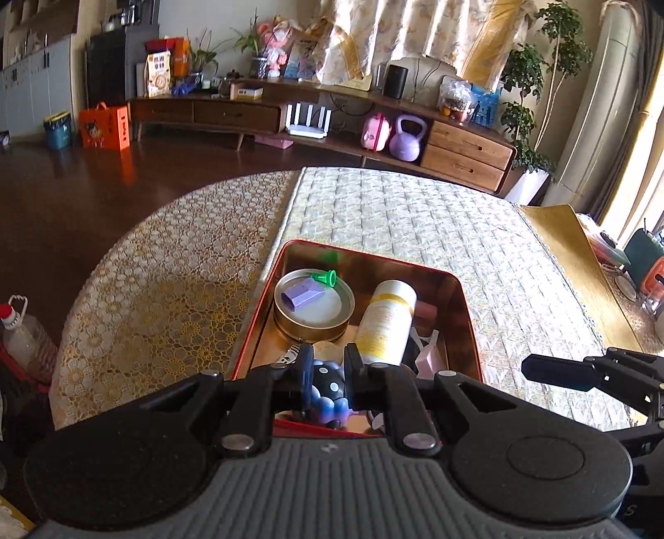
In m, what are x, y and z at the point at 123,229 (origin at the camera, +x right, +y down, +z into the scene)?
(-0.877, -0.205, 1.111)

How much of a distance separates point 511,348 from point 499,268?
0.165 meters

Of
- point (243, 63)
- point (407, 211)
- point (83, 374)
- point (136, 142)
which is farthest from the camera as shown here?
point (136, 142)

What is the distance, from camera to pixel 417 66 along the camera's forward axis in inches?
60.36

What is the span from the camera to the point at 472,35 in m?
1.238

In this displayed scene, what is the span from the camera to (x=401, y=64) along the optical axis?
1.530 meters

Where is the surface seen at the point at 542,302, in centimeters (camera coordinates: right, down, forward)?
(33.0, 3.9, 39.8)

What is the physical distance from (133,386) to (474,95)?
2.010m

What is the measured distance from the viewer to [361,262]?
309 mm

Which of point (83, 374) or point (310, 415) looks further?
point (83, 374)

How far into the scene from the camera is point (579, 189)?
136.1 cm

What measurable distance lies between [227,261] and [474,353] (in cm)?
28.7

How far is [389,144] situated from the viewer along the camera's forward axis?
5.404 ft

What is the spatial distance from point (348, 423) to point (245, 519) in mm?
209

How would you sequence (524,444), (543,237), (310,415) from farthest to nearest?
(543,237)
(310,415)
(524,444)

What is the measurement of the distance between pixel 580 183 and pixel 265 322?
1985 millimetres

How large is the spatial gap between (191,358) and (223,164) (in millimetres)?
1613

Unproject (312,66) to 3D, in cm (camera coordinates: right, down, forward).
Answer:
(-9.8, -126.6, 156.8)

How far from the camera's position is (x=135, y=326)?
0.269 metres

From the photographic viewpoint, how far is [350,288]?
0.330m

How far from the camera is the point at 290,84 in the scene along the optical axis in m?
1.526

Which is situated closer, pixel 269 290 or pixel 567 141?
pixel 269 290

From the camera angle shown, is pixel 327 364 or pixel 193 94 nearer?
pixel 327 364
